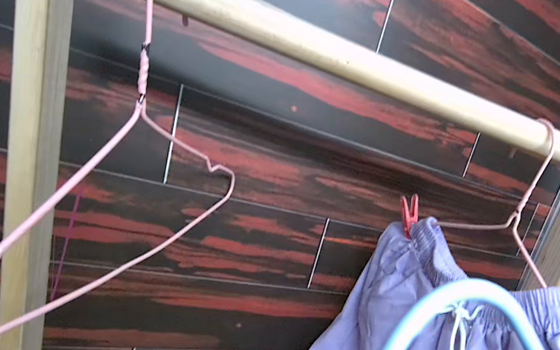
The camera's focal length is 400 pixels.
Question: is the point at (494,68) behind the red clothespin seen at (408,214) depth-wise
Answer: yep

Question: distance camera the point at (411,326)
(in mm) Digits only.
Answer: 85

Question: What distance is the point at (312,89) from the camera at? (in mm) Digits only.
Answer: 539

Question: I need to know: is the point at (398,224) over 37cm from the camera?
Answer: yep

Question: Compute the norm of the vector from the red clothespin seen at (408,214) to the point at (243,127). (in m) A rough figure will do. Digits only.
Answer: 0.24

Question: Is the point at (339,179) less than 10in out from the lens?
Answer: nope

